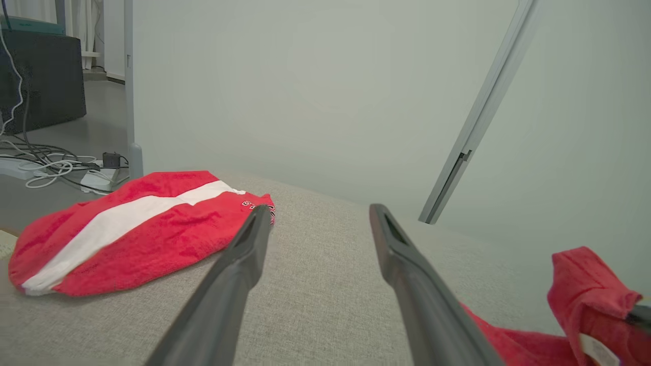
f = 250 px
What's the spatial distance between the surface at (253, 257) and the surface at (394, 186)? Close to 0.75 m.
Need depth of the surface at (253, 257) from the camera. Roughly 0.08 m from the viewpoint.
the surface at (283, 80) further from lens than the surface at (68, 315)
Answer yes or no. yes
Camera-to-surface at (390, 260) range? Roughly 0.08 m.
How far from the camera would you say the surface at (393, 22) is? Looks like 0.63 m.
